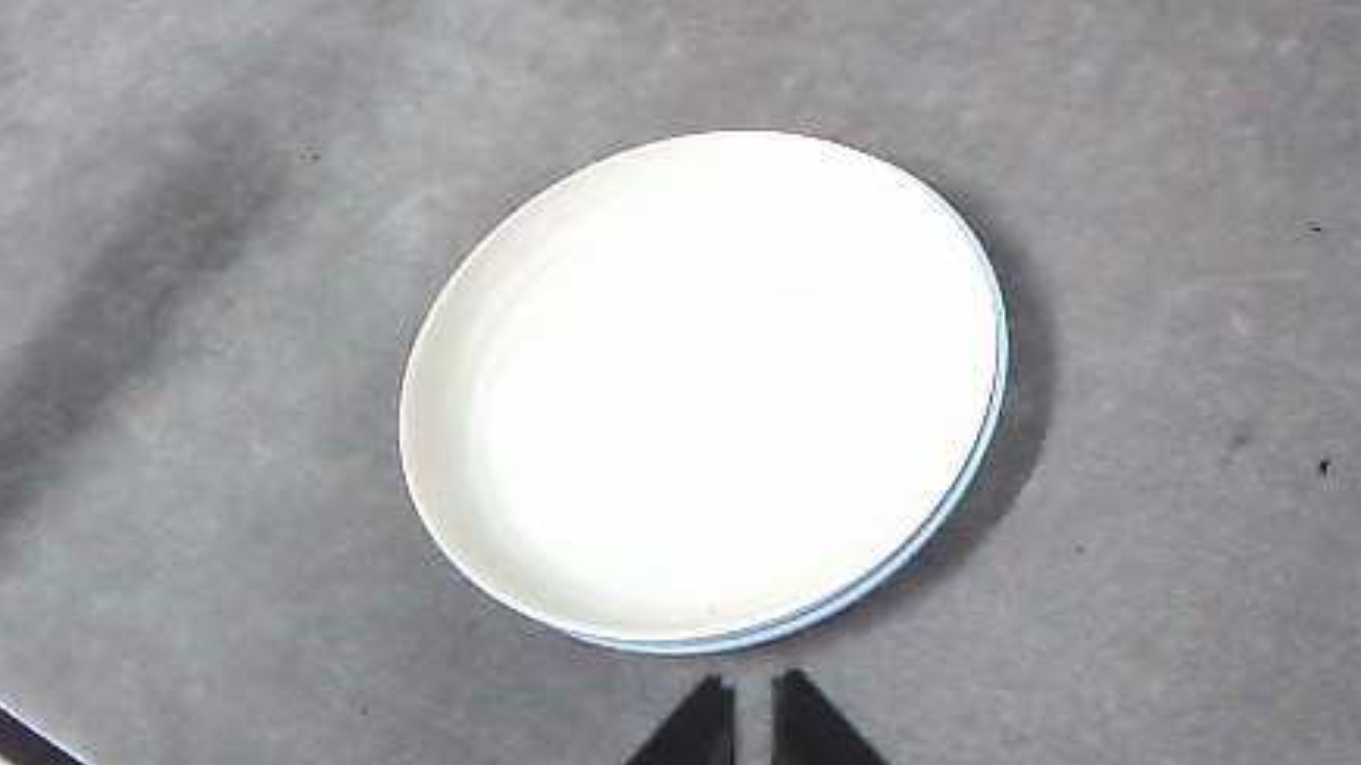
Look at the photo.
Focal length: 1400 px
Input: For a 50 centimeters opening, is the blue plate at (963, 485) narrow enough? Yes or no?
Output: yes
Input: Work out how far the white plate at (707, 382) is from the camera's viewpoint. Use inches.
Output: 19.3 inches
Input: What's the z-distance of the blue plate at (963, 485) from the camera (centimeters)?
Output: 43.5 centimeters
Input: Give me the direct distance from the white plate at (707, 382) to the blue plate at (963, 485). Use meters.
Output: 0.103 meters
